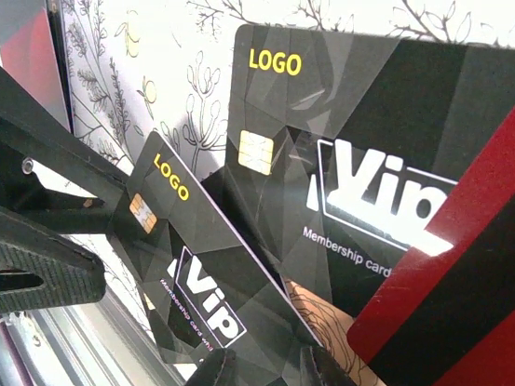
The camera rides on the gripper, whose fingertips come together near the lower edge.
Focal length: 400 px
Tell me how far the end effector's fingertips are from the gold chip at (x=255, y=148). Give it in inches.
Roughly 2 in.
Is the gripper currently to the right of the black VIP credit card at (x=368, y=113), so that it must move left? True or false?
False
